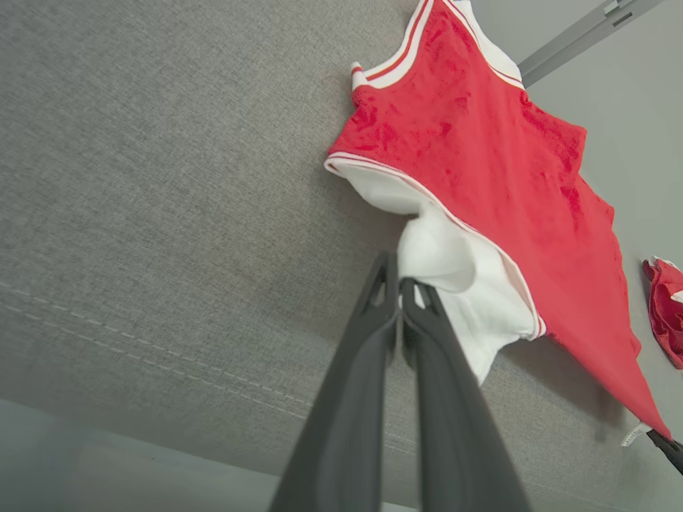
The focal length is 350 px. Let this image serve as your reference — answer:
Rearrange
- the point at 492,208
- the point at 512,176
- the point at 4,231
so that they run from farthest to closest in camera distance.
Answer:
1. the point at 512,176
2. the point at 492,208
3. the point at 4,231

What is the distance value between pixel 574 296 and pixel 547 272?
0.05m

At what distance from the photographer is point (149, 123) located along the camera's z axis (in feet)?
0.51

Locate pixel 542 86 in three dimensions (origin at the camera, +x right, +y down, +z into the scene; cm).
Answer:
(43.8, -37.3, 69.5)

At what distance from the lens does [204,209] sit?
163 mm

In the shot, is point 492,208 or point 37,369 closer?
point 37,369

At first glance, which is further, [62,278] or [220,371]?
[220,371]

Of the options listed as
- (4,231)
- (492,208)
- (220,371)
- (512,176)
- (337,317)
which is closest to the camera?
(4,231)

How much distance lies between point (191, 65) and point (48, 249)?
0.10 metres

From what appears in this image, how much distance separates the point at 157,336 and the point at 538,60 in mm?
818

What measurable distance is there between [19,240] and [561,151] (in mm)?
433

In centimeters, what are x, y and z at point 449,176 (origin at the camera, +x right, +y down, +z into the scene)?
(7.8, -5.7, 24.0)

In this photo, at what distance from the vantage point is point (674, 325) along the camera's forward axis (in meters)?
0.44

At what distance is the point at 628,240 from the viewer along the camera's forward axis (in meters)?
0.50

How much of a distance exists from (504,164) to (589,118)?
2.095ft

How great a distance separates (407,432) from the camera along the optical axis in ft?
0.67

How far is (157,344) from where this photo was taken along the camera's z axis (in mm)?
154

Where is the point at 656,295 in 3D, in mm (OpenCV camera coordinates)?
(461, 59, 450)

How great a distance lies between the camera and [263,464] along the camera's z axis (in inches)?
7.04

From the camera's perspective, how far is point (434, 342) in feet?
0.24

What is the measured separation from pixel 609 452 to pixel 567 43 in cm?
70.4

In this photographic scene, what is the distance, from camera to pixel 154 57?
0.16 meters

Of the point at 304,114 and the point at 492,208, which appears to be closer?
the point at 304,114
